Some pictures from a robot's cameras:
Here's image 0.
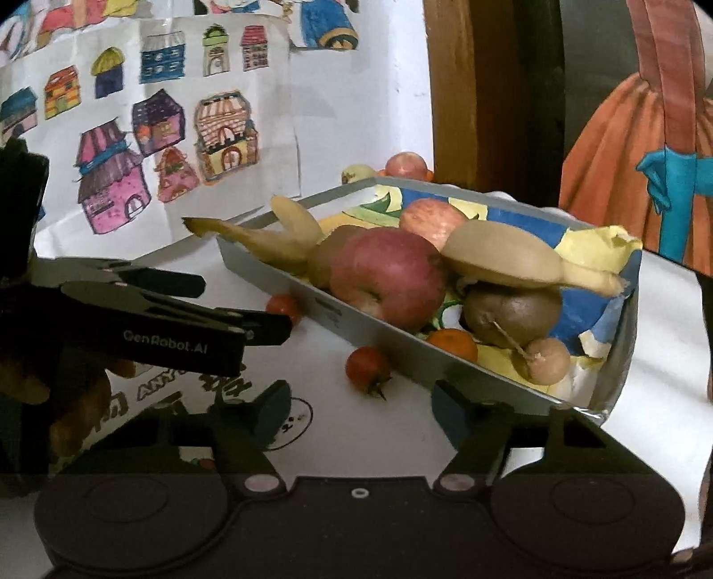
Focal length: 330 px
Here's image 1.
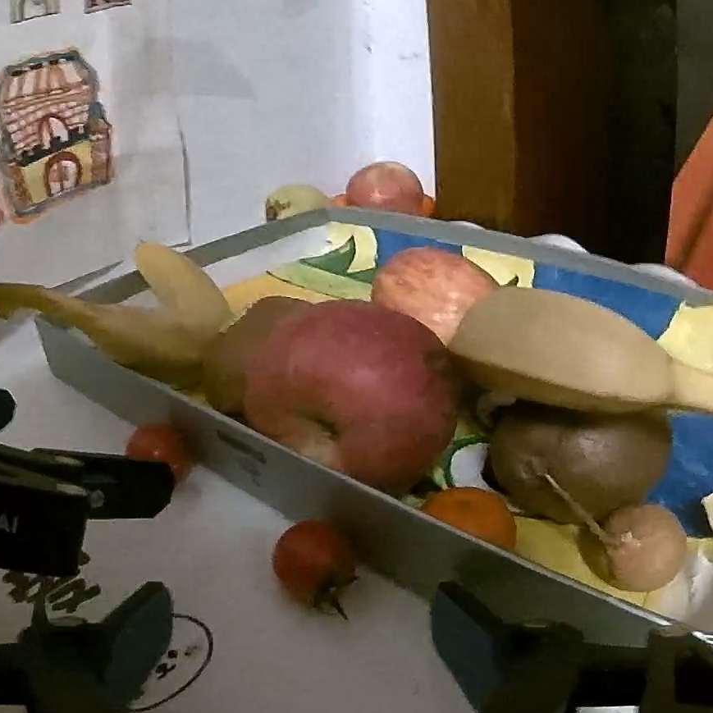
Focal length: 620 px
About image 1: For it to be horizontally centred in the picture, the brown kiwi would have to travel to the left.
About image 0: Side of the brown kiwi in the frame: right.
